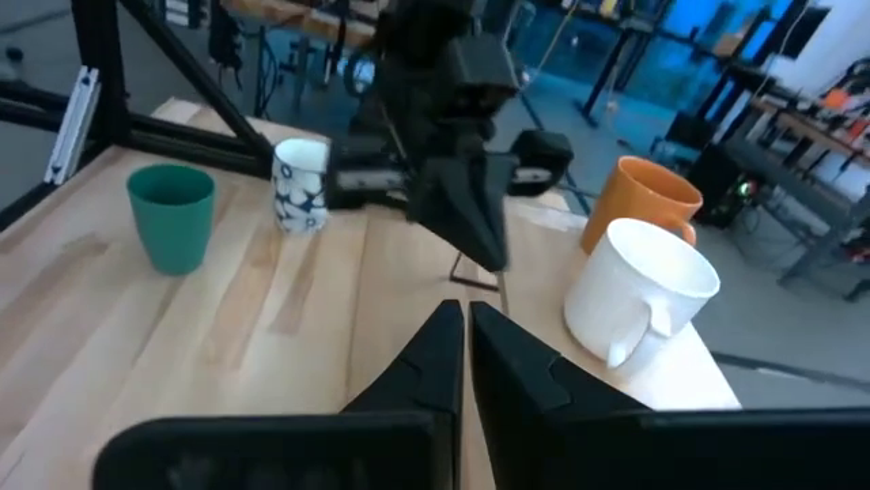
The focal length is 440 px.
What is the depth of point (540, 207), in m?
0.523
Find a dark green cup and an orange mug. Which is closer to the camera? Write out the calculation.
Dark green cup: at (170, 189), depth ≈ 46.8 cm
Orange mug: at (647, 195), depth ≈ 40.4 cm
Comparison: 40.4 < 46.8
Answer: orange mug
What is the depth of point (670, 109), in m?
4.418
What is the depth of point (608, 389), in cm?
6.6
